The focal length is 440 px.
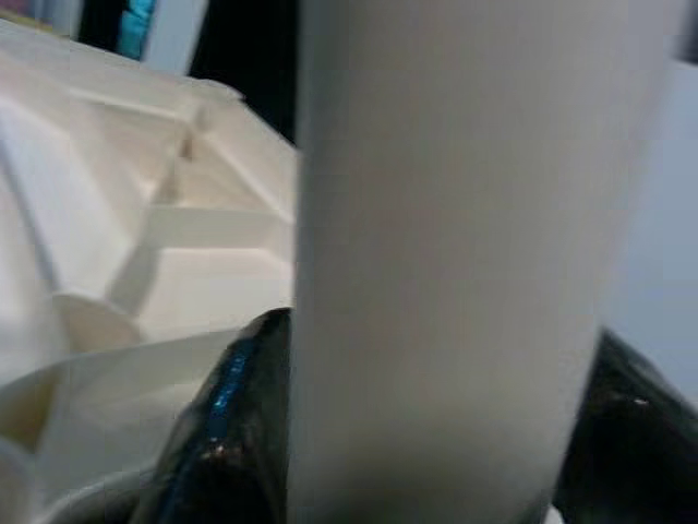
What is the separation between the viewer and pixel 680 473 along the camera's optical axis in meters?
0.053

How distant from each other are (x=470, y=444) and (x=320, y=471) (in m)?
0.021

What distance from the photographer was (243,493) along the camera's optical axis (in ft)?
0.184

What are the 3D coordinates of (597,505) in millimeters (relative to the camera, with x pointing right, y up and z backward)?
(34, -34, -60)

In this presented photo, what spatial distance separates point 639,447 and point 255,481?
50 millimetres

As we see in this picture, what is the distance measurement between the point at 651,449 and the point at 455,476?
0.025m

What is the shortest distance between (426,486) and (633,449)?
0.028 meters

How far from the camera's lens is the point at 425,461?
56mm

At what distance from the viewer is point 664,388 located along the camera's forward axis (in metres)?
0.061

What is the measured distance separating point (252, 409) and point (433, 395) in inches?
0.99

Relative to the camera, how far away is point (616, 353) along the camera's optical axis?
6.4 cm

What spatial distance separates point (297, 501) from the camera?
0.208ft

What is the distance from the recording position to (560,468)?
6.4 cm

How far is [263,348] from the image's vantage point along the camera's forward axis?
0.071m

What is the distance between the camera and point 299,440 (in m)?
0.062

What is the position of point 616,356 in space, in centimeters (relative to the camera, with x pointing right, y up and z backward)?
(3.8, -1.4, -6.3)

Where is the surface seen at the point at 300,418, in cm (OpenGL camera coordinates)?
(-0.7, -2.2, -6.1)
